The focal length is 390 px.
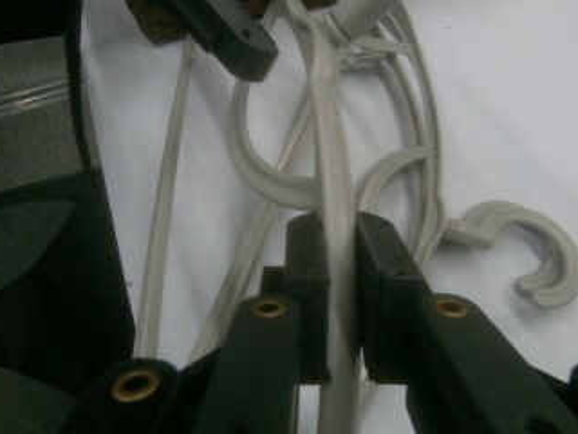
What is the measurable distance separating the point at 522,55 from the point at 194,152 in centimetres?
30.2

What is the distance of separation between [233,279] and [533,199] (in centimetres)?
20.9

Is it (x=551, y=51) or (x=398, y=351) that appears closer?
(x=398, y=351)

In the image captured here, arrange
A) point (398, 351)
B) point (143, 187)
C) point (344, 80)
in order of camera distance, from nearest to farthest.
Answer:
point (398, 351) → point (143, 187) → point (344, 80)

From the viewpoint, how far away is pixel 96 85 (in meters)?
0.321

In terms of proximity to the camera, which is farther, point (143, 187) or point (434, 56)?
point (434, 56)

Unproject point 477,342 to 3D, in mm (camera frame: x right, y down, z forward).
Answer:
(29, 19, 59)

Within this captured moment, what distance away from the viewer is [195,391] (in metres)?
0.059

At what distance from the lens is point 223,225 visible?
0.834 feet

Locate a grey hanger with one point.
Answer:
(329,136)

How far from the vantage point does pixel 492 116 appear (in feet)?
1.002

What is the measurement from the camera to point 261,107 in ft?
1.011

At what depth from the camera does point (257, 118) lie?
0.991 feet

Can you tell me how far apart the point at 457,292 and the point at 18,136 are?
1272mm

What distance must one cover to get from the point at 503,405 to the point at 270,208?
0.210 metres

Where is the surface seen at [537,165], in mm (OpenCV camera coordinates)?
(181, -38, 280)

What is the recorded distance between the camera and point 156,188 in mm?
269

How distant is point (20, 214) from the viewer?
1.096 feet
